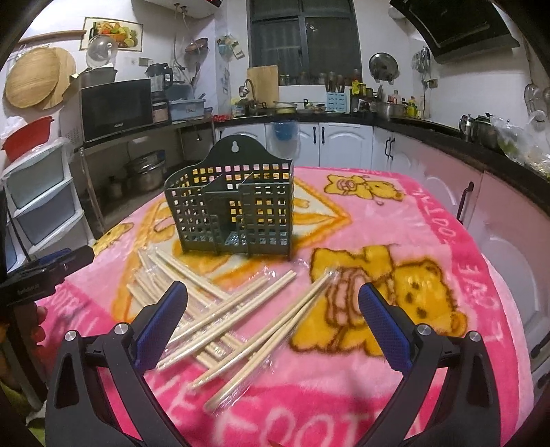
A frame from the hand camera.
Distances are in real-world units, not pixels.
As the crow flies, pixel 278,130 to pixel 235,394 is 153 cm.
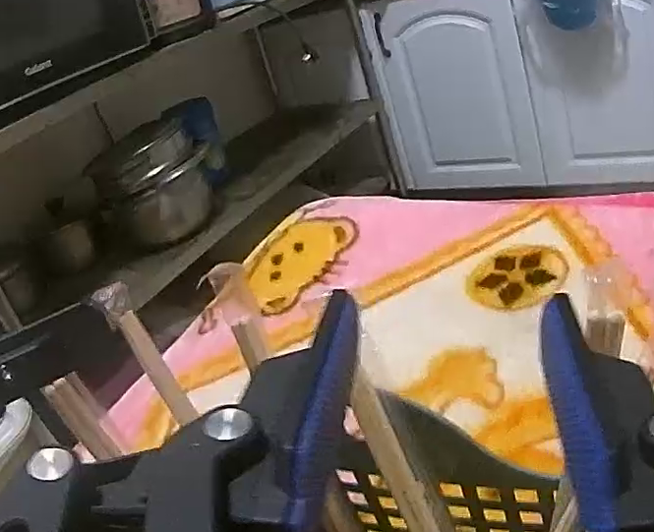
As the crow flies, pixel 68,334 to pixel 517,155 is 153 cm.
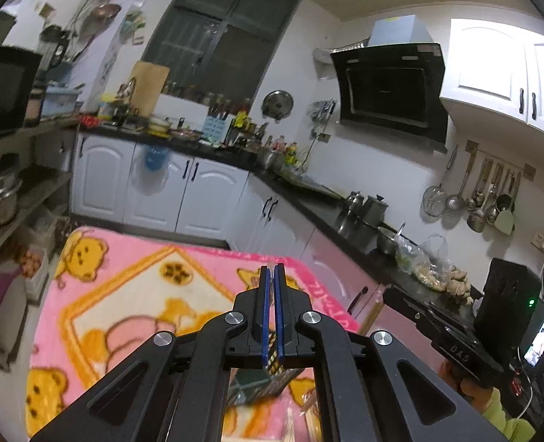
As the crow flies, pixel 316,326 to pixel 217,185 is 154 cm.
